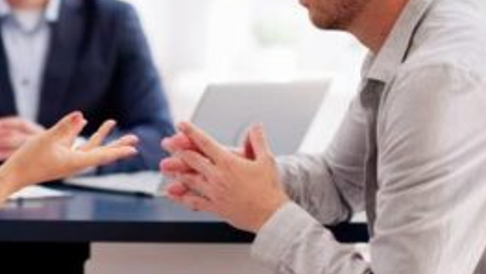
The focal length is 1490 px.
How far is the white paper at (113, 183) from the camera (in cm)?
301.8
